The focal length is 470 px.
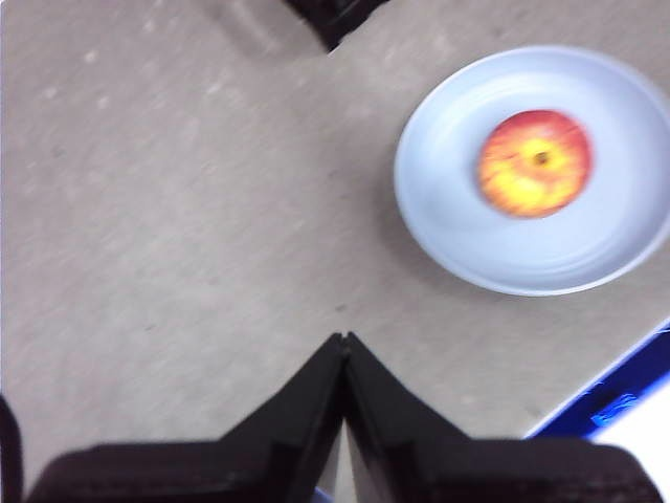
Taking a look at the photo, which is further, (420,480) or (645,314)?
(645,314)

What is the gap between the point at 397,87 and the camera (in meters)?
0.436

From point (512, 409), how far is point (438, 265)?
117 mm

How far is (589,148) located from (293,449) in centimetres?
33.1

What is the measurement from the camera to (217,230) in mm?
446

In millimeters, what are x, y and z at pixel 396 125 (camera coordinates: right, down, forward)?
(48, -114, 425)

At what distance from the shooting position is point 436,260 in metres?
0.381

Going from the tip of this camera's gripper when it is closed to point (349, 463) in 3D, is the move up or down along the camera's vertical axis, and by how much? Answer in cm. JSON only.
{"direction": "down", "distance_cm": 12.6}

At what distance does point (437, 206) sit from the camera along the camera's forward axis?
38.6 cm

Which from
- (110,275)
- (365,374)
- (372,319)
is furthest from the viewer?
(110,275)

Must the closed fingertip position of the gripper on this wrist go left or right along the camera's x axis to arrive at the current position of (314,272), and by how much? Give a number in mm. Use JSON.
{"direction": "left", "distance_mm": 25}

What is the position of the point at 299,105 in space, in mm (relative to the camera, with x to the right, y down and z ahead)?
(-41, -142, 460)

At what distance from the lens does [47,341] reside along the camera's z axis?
463 mm

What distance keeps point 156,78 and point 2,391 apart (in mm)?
355

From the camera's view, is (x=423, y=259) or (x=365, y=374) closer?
(x=365, y=374)

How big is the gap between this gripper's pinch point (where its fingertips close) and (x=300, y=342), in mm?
276

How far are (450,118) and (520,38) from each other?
0.322 ft

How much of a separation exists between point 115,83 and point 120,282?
0.237 m

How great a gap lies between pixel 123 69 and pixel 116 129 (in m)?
0.077

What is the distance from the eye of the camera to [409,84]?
1.421 feet

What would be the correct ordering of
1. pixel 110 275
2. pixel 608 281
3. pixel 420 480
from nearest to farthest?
pixel 420 480
pixel 608 281
pixel 110 275

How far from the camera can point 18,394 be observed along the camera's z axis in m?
0.456

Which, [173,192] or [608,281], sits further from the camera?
[173,192]

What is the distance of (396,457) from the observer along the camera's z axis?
64 mm

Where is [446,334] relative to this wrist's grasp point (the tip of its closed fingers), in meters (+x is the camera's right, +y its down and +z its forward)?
(0.078, 0.033, 0.240)

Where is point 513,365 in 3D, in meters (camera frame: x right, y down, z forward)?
(0.123, 0.081, 0.344)

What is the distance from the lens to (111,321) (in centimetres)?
44.9
